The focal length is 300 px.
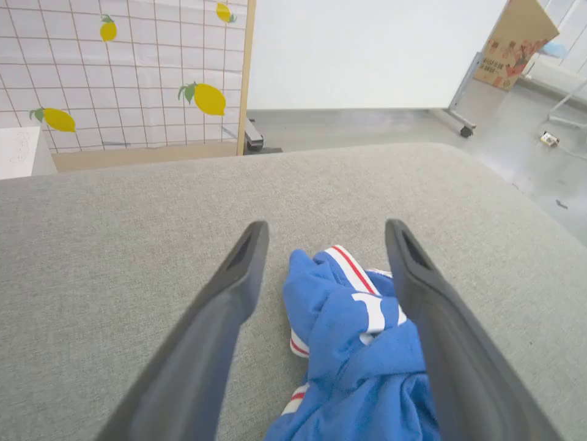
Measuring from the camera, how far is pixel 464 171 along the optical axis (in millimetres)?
479

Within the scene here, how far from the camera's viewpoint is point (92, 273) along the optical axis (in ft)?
0.740

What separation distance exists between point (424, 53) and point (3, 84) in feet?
4.336

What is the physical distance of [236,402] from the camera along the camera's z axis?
0.186 meters

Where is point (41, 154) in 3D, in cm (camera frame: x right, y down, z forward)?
(-53.3, -14.1, 64.0)

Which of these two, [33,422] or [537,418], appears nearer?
[537,418]

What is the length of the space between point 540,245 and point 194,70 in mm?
772

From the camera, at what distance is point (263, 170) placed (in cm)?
36.3

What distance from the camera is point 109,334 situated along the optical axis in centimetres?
19.8

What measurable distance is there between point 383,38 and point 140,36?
2.684 feet

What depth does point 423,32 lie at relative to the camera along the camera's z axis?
3.534ft

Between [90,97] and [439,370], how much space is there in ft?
2.732

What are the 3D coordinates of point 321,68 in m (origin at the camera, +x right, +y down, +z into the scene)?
(0.100, -0.539, 1.029)

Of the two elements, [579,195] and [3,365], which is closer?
[3,365]

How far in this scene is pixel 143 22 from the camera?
60.5 centimetres

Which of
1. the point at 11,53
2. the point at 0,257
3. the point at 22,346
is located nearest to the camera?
the point at 22,346

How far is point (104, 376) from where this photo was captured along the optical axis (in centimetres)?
18.2

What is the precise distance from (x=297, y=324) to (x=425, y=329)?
0.416ft

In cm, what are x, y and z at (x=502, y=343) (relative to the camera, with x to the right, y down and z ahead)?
(18.4, 10.9, 25.0)

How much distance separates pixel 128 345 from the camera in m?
0.196

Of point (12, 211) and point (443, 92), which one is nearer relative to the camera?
point (12, 211)

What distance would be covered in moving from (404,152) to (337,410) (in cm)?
43.1

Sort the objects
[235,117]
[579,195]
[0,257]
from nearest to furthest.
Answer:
[0,257] < [235,117] < [579,195]
